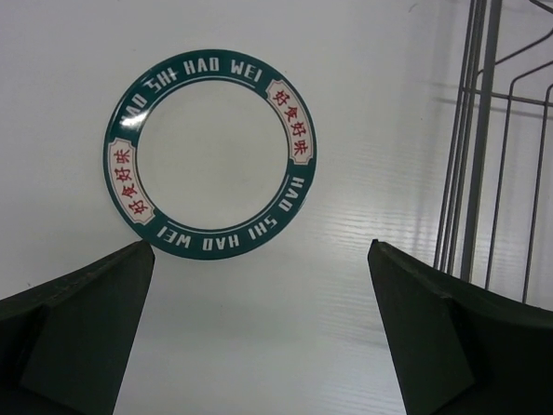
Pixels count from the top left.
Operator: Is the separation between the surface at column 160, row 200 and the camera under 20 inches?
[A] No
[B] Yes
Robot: [B] Yes
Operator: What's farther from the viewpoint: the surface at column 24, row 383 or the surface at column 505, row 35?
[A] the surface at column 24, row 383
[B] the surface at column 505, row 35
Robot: [B] the surface at column 505, row 35
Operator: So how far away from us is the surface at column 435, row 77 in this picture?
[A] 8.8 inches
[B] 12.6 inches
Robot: [B] 12.6 inches
